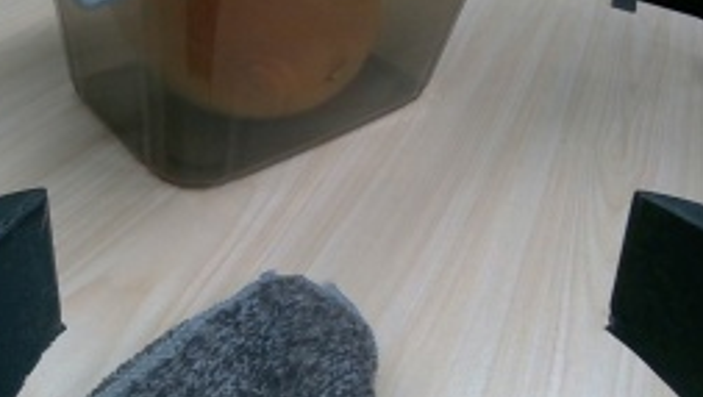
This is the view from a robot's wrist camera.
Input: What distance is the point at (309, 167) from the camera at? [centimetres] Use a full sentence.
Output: The z-distance from the camera to the point at (309, 167) is 31.5 centimeters.
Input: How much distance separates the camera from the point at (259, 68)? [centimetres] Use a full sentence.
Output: The z-distance from the camera to the point at (259, 68) is 25.5 centimeters.
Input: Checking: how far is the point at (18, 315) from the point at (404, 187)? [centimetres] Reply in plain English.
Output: Straight-line distance, the point at (18, 315) to the point at (404, 187): 25.4 centimeters.
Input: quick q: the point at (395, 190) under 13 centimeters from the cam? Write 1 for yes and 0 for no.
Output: 0
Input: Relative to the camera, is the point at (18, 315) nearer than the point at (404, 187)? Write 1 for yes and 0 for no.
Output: 1
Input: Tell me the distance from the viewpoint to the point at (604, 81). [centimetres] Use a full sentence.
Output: The photo places the point at (604, 81) at a depth of 45.3 centimeters.
